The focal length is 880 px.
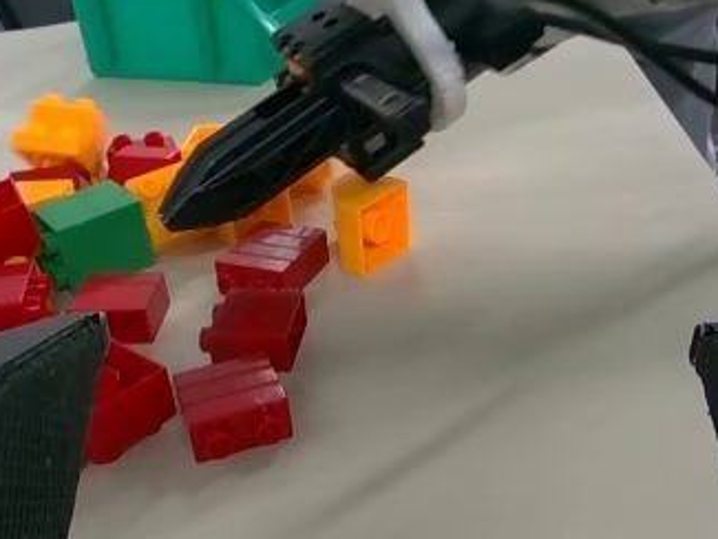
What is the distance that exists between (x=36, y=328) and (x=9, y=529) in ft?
0.086

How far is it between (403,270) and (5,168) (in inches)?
11.04

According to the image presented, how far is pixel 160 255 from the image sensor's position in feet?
1.314

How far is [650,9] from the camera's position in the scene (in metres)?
0.329

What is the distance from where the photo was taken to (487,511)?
24.8cm

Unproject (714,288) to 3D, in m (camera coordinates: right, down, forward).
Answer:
(0.138, 0.007, 0.341)

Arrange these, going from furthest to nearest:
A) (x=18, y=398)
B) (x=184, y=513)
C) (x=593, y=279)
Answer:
(x=593, y=279)
(x=184, y=513)
(x=18, y=398)

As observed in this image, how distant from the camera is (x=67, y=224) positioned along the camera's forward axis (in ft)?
1.175

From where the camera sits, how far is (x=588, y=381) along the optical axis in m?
0.298

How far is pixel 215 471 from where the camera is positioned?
0.887 feet

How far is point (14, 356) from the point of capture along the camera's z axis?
0.079 m

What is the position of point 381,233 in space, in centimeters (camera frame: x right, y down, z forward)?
(0.9, -1.5, 36.4)

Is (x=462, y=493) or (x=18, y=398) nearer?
(x=18, y=398)

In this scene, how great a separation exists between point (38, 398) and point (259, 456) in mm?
200

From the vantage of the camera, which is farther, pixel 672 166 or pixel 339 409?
pixel 672 166

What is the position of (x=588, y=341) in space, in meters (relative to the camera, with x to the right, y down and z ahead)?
(0.083, 0.026, 0.316)

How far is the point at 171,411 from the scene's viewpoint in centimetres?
29.4

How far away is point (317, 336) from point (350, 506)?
0.088 meters

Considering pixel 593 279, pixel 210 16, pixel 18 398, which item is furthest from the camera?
pixel 210 16

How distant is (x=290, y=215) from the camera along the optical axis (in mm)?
409

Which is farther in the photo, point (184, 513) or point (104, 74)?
point (104, 74)

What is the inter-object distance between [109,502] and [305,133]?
0.514 ft

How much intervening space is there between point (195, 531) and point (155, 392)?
0.183ft
